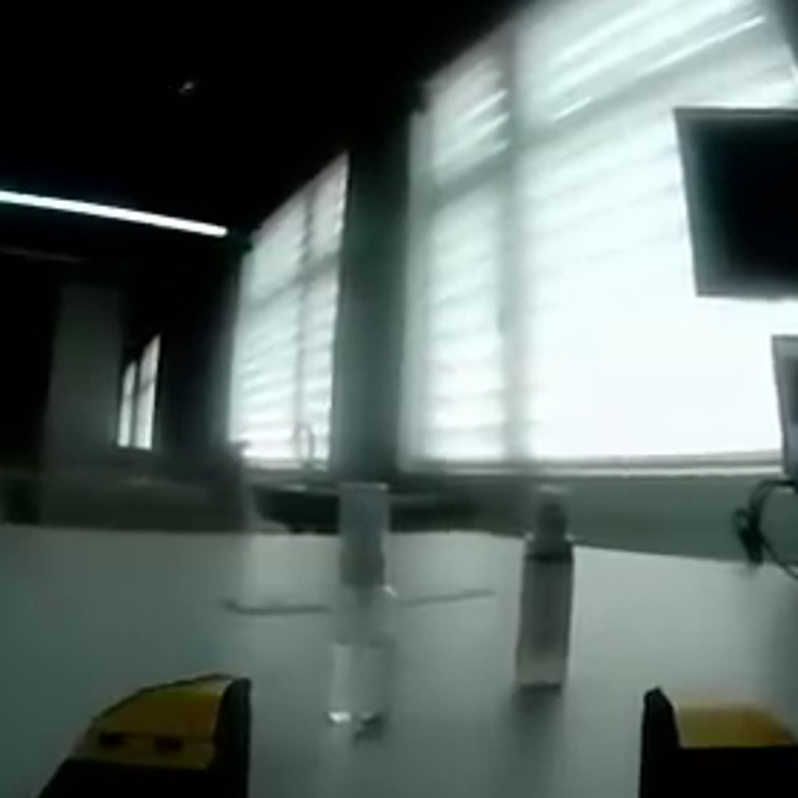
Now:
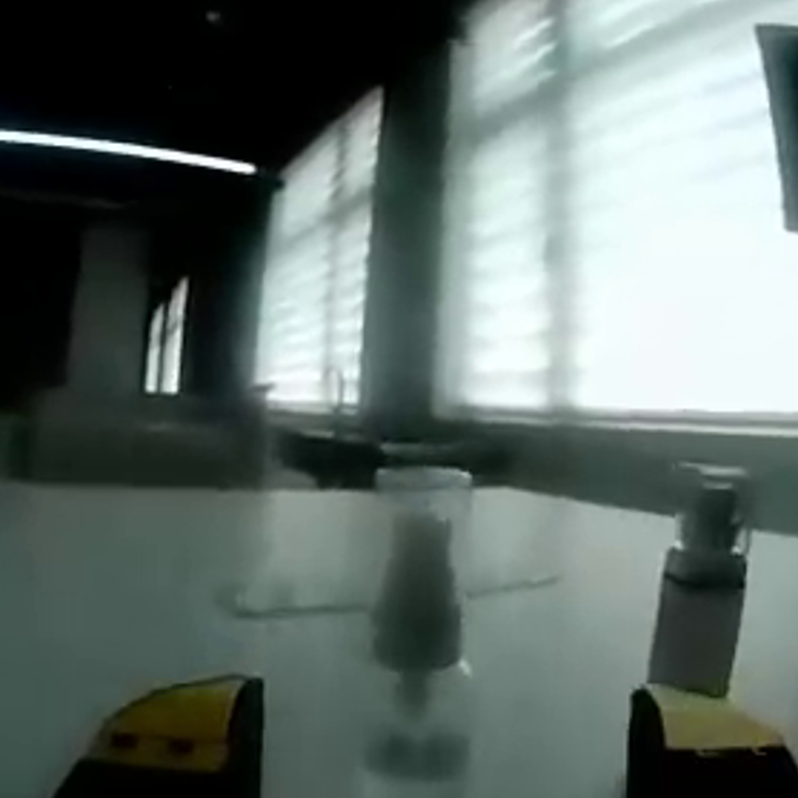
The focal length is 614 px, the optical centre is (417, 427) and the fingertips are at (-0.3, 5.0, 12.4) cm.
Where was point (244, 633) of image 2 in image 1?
[231, 658]
